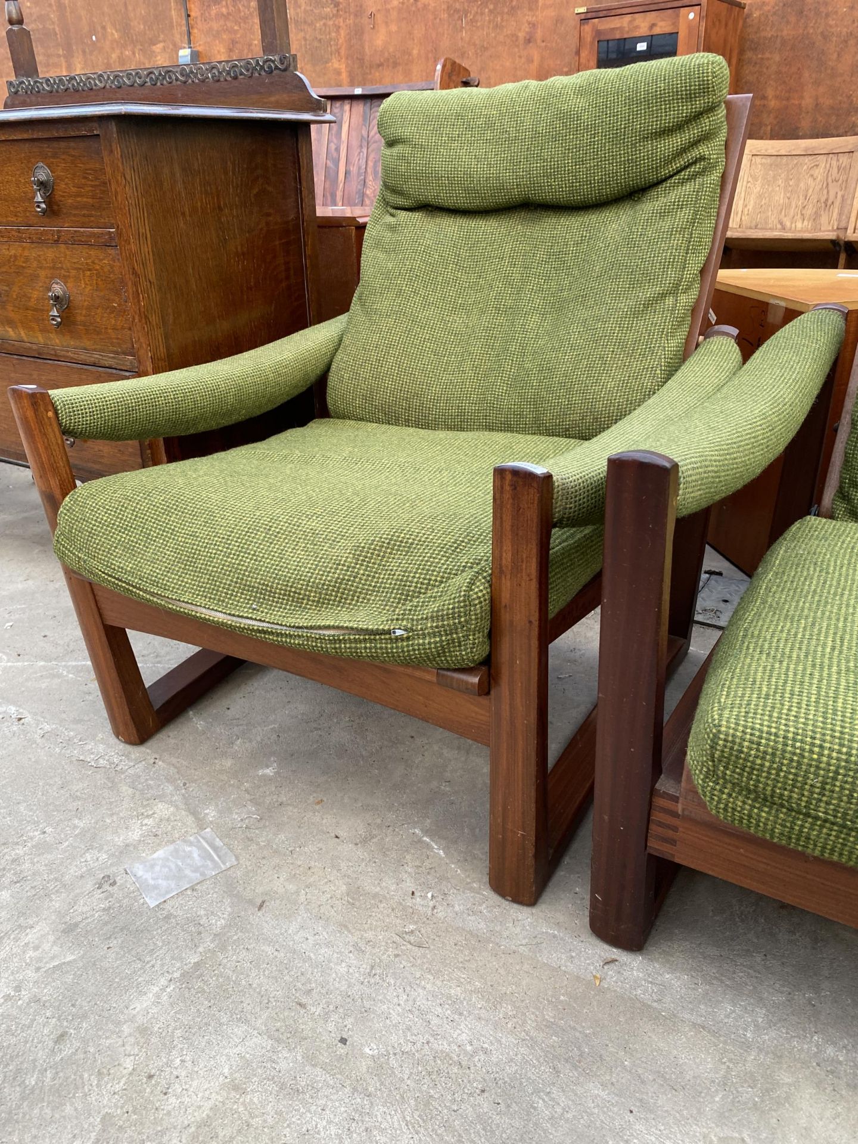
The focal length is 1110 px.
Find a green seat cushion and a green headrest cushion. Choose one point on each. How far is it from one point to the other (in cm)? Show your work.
Green seat cushion: pixel (320, 538), depth: about 122.0 cm
Green headrest cushion: pixel (543, 128), depth: about 159.7 cm
Difference across the image: about 66.6 cm
Depth difference = 159.7 - 122.0 = 37.7 cm
Straight-line distance = sqrt(difference across the image^2 + depth difference^2) = sqrt(66.6^2 + 37.7^2) = 76.5 cm
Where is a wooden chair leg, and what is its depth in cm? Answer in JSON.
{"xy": [631, 692], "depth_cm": 109.3}
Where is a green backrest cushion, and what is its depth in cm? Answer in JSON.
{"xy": [534, 249], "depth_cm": 166.3}
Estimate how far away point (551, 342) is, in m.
1.613
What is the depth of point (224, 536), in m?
1.267
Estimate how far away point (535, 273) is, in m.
1.654
